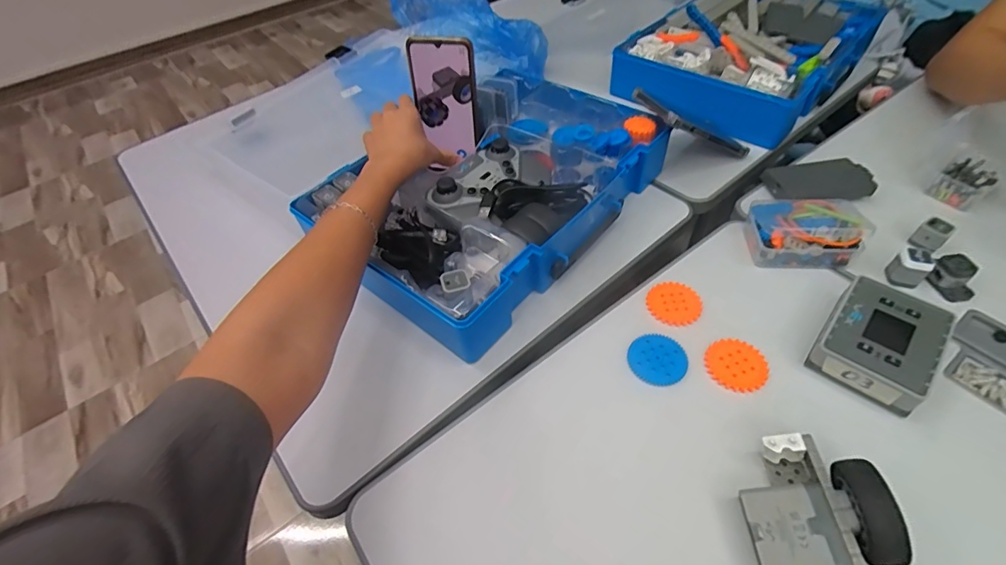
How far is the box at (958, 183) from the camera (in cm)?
51.7
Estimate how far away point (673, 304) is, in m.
0.448
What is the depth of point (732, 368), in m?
0.403
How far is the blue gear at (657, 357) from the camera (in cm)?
41.5
